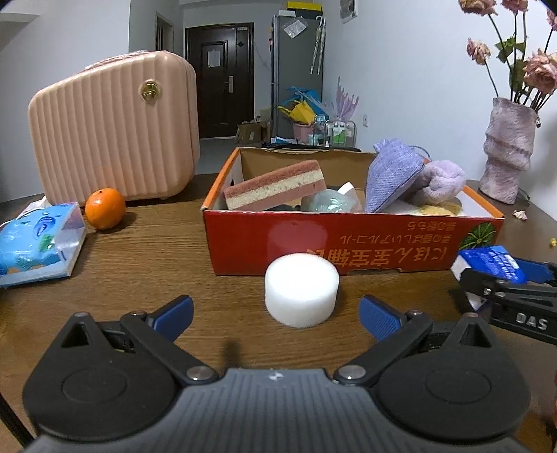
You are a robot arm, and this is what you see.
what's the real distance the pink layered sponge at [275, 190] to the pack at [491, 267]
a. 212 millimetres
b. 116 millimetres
a
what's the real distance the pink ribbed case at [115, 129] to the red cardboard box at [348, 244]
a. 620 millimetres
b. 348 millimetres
b
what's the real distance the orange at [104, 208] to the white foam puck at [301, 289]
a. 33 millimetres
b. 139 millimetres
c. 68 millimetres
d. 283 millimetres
d
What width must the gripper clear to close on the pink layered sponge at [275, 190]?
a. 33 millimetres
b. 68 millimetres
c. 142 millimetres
a
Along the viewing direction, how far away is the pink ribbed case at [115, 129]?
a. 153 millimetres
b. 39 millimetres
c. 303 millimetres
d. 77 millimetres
c
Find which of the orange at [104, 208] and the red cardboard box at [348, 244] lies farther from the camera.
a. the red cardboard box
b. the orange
b
